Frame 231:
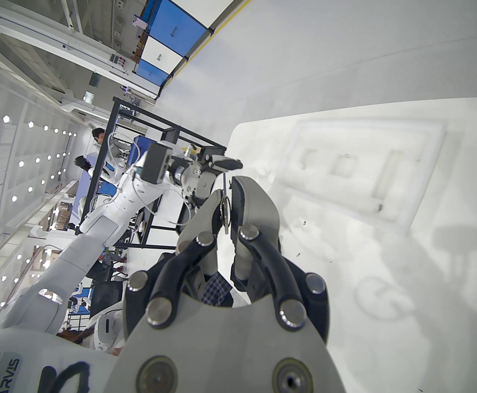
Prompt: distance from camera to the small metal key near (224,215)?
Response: roughly 112 mm

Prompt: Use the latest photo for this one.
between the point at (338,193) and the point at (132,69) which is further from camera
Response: the point at (132,69)

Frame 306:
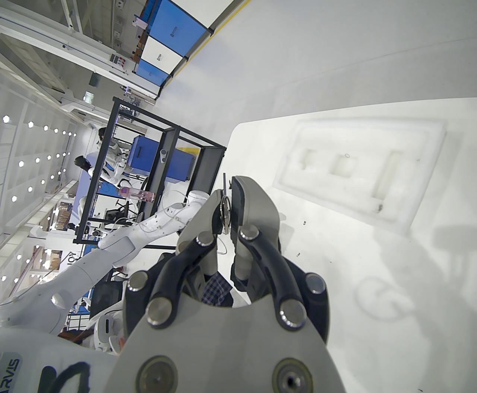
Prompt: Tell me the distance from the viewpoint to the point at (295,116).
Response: roughly 543 mm

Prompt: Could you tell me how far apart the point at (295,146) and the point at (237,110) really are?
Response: roughly 1590 mm

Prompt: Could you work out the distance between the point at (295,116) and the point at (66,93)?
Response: roughly 6782 mm

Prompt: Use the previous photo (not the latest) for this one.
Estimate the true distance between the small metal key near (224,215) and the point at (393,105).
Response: roughly 445 mm

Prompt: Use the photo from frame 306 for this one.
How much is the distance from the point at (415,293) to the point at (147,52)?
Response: roughly 5436 mm

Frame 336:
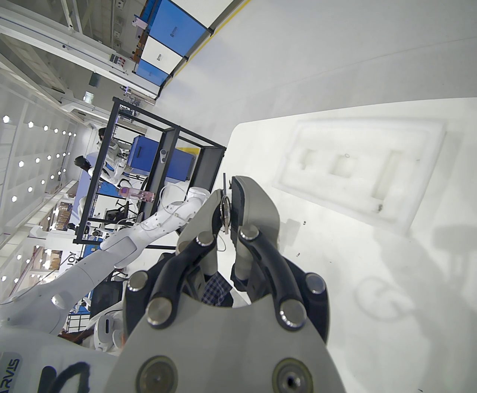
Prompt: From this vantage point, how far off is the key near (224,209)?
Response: roughly 112 mm

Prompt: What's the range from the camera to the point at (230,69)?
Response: roughly 2300 mm

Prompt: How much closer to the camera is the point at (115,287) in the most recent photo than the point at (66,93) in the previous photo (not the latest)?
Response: 2256 mm

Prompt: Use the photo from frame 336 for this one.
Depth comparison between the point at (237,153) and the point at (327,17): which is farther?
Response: the point at (327,17)

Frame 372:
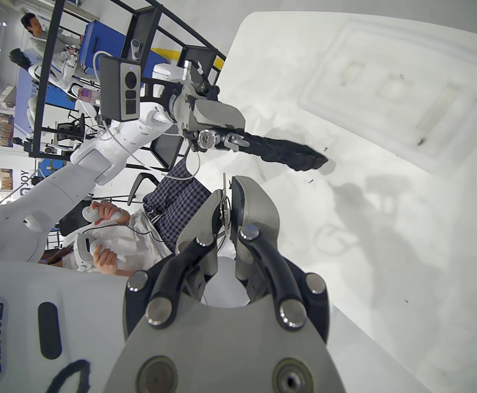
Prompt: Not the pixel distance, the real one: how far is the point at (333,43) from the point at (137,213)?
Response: roughly 1013 mm

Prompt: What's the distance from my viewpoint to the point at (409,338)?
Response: roughly 300 mm

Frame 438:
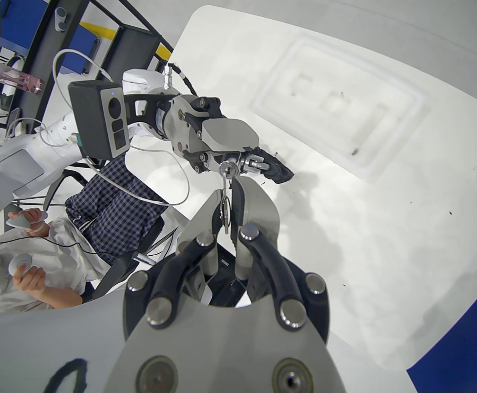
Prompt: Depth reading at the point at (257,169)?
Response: roughly 173 mm

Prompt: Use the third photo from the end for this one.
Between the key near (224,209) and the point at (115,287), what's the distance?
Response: roughly 3082 mm

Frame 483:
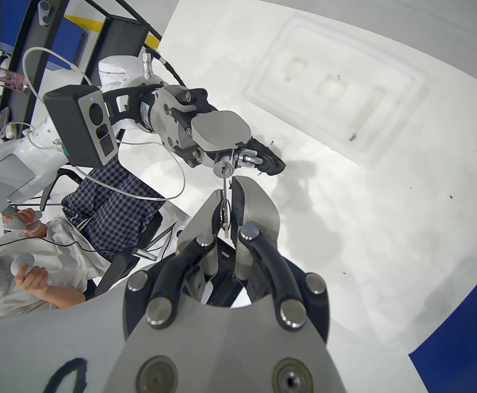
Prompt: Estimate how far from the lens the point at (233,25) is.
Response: roughly 444 mm

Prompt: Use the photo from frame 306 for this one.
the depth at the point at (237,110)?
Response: roughly 1919 mm

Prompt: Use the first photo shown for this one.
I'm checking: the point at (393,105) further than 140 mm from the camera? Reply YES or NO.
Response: YES

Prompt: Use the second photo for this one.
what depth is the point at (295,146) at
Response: roughly 512 mm

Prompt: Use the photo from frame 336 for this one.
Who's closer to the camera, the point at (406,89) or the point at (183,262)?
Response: the point at (183,262)

